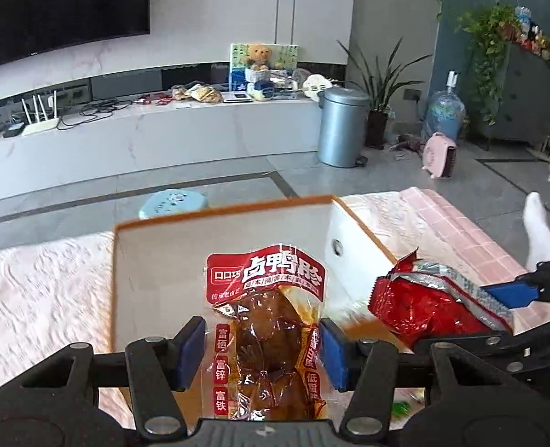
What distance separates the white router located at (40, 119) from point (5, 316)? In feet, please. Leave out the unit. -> 4.9
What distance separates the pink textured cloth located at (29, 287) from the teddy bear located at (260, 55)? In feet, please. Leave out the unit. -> 5.5
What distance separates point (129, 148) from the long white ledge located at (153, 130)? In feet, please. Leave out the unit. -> 0.5
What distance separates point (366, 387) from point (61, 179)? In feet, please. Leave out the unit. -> 5.9
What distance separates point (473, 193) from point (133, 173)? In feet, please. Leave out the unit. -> 6.0
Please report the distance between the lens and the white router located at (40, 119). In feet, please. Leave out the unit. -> 4.6
